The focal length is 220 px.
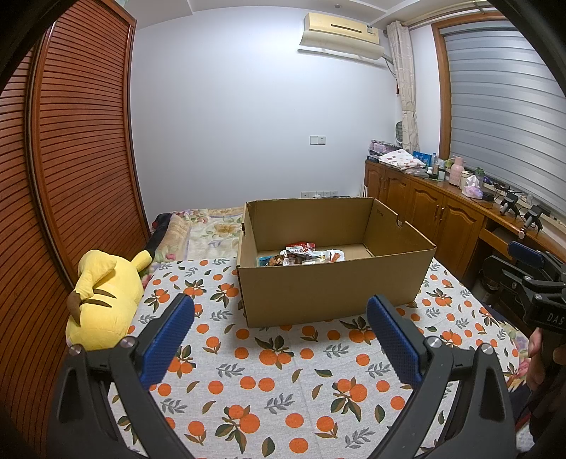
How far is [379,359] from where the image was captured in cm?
24.8

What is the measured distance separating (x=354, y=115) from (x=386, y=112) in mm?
431

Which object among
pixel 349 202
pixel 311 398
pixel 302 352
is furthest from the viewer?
pixel 349 202

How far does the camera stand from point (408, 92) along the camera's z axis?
153.7 centimetres

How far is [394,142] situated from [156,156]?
2.615 meters

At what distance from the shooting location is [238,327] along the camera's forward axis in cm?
31.2

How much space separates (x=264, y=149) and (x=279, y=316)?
1.943 metres

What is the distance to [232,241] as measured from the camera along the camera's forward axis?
1.120m

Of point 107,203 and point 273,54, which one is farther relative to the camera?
point 273,54

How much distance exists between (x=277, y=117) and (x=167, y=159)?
1142 mm

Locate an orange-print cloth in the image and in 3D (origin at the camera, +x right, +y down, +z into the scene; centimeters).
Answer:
(283, 388), at (0.3, 19.3, 22.1)

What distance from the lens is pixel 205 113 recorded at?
1708 millimetres

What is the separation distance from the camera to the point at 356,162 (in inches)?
87.40

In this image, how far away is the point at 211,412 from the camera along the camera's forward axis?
0.185 metres

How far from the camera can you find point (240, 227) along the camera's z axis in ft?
4.020

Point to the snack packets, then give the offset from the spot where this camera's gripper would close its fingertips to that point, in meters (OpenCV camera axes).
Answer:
[304, 256], offset (0.047, 0.009, 0.300)

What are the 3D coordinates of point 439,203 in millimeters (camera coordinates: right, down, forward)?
(1151, -228, 1273)

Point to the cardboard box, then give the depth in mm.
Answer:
(333, 290), 285 mm

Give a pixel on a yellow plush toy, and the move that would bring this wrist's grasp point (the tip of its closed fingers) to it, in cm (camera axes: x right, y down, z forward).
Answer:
(103, 297), offset (-46.4, 12.9, 27.7)

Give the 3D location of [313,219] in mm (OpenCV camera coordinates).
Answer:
(73, -33, 490)

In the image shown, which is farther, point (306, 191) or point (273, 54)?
point (306, 191)
